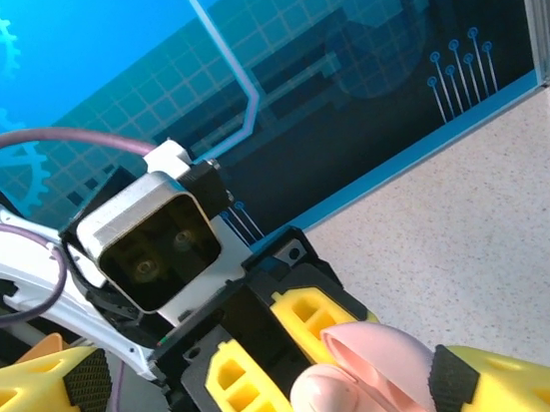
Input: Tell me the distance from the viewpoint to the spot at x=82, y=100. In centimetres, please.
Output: 62 cm.
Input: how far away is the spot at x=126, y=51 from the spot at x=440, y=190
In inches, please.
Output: Best guess: 22 in.
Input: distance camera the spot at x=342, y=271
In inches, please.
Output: It's roughly 25 in from the lens.
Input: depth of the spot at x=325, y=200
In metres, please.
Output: The camera is 0.81 m from the spot at x=325, y=200.
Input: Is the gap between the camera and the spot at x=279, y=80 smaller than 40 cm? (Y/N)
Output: N
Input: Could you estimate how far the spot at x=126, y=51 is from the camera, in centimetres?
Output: I'd say 60 cm.
